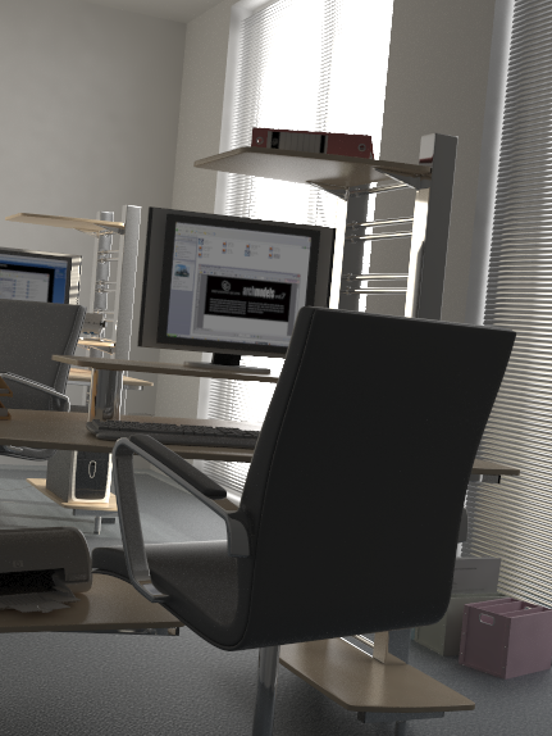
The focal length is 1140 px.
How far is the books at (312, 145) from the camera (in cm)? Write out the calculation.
Edges: (251, 138), (372, 147)
Real size ≈ 33.8 cm
Apparent size = √((372 − 251)² + (147 − 138)²) = 121 px
Depth = focal length × real size / apparent size = 1140 × 33.8 / 121 = 318.4 cm
